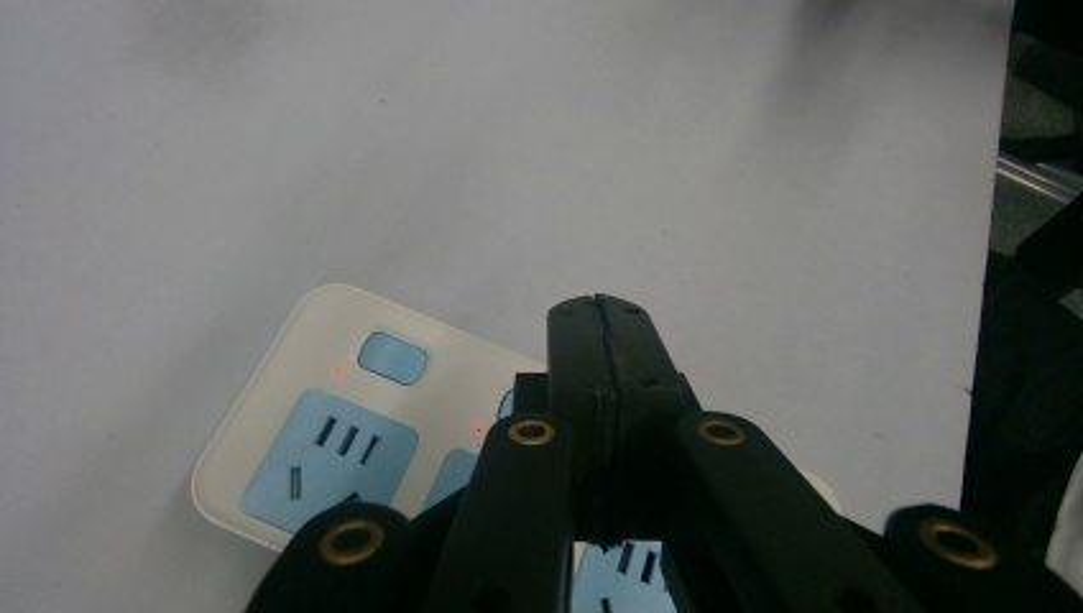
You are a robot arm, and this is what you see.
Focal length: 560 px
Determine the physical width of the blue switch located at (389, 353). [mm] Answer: Best guess: 12 mm.
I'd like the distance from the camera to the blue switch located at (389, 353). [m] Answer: It's roughly 0.158 m from the lens.
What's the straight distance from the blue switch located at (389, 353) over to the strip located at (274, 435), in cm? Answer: It's about 3.6 cm.
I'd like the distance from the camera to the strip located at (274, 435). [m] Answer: 0.145 m or so.
